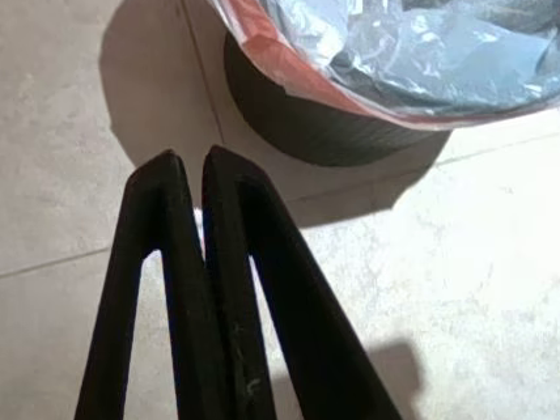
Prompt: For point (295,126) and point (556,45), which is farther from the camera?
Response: point (295,126)

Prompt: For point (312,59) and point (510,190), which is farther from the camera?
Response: point (510,190)

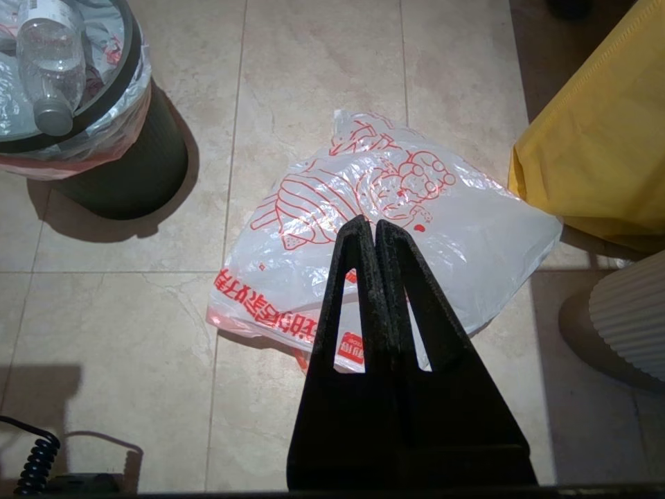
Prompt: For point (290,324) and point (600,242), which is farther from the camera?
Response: point (600,242)

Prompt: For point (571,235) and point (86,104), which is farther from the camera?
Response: point (571,235)

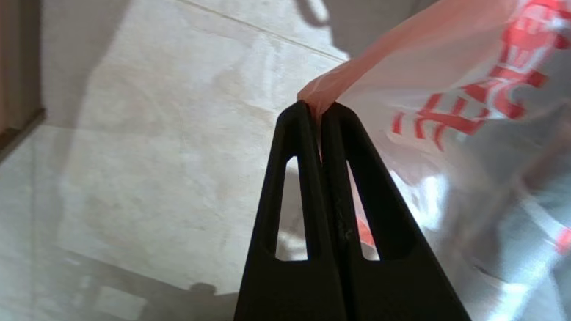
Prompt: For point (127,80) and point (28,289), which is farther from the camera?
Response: point (28,289)

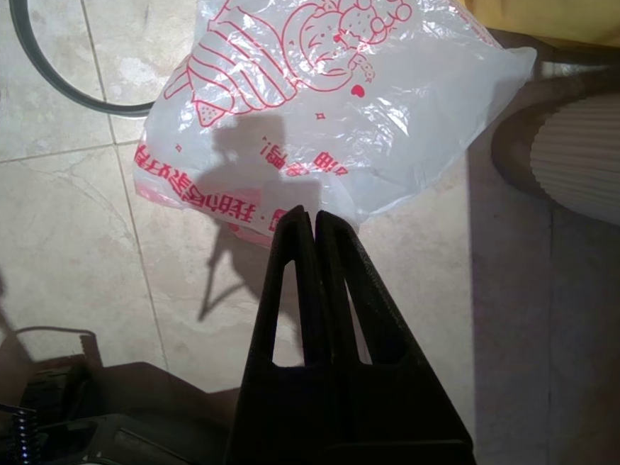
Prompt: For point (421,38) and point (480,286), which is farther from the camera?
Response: point (480,286)

